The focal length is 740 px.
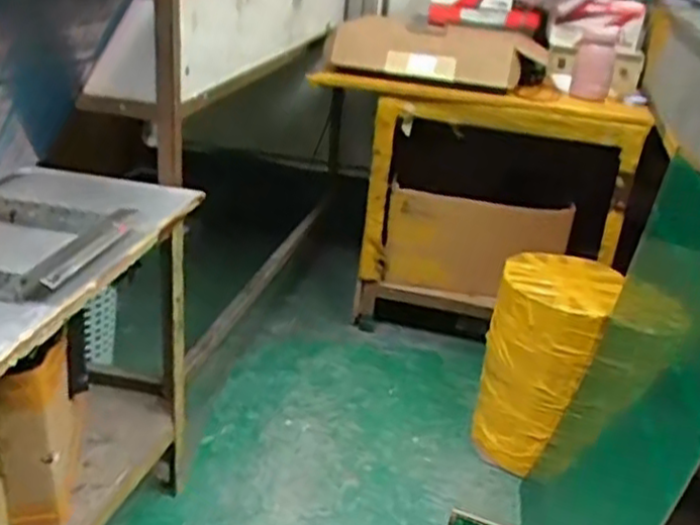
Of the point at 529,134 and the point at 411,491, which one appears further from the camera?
the point at 529,134

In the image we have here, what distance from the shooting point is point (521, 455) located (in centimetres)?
131.7

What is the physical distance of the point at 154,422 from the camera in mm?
1126

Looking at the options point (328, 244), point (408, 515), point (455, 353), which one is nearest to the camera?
point (408, 515)

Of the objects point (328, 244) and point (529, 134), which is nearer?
point (529, 134)

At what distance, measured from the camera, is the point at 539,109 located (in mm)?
1542

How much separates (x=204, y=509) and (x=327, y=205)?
91.5 cm

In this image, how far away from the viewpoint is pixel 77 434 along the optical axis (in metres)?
1.005

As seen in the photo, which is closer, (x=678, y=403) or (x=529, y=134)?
(x=678, y=403)

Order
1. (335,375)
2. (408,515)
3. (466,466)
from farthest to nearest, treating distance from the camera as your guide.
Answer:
(335,375) → (466,466) → (408,515)

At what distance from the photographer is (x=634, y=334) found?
121.5cm

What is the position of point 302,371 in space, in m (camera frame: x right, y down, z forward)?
(-0.098, 0.225, 1.536)

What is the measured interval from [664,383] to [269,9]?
88.1 centimetres

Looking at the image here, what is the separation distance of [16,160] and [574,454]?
3.277ft

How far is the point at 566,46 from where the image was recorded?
5.627ft

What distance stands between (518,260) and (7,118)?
2.799ft

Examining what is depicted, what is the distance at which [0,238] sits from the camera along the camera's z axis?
2.815 ft

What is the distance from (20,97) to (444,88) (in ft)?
2.591

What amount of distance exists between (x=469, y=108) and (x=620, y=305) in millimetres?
491

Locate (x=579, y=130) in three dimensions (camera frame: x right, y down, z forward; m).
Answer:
(0.501, -0.288, 1.619)

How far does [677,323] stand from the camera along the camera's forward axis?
1.220 meters

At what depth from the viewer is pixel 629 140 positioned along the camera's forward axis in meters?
1.745

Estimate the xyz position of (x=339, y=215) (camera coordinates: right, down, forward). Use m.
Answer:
(-0.026, -0.121, 1.906)
